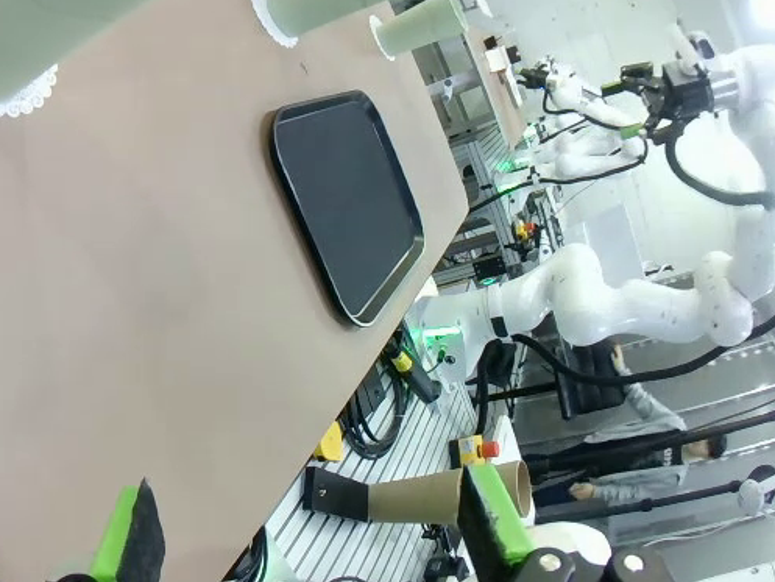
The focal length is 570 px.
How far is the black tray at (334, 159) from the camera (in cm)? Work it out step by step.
Physical span: about 26.2 cm
Edges: (311, 101), (390, 295)
Span in pixels = sqrt((390 - 311)^2 + (295 - 101)^2) = 209 px
Depth = focal length * physical span / span in pixels = 570 * 26.2 / 209 = 71.5 cm
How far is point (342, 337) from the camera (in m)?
0.608
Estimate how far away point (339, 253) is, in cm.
64.5
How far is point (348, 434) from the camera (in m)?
0.844
